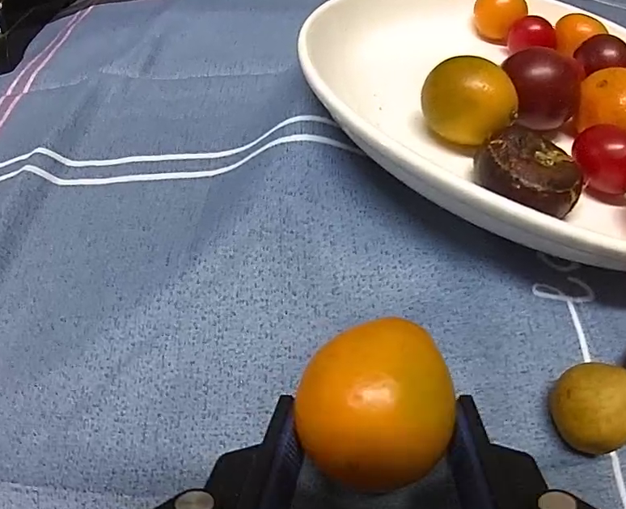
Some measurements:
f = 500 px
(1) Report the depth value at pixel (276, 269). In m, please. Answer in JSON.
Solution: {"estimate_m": 0.164}
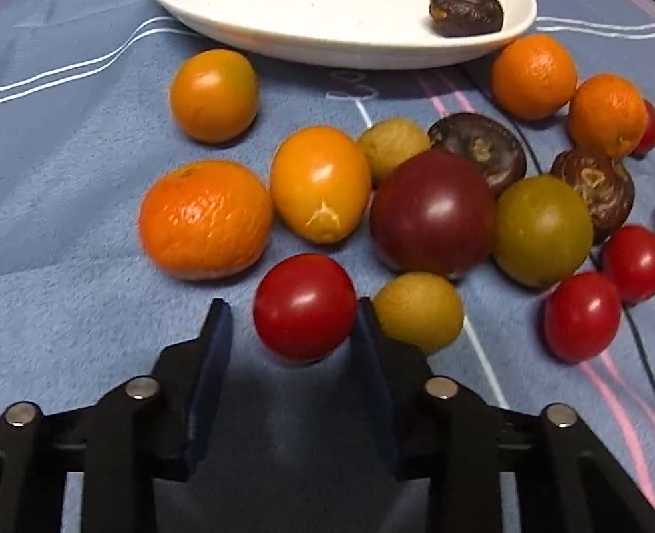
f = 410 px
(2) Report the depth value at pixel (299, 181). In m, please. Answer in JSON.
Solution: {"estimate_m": 0.122}
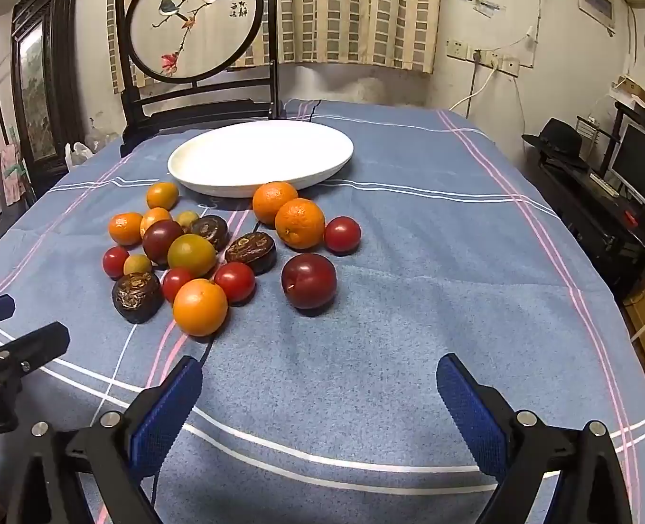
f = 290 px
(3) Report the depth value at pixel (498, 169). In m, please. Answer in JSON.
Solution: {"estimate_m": 0.391}
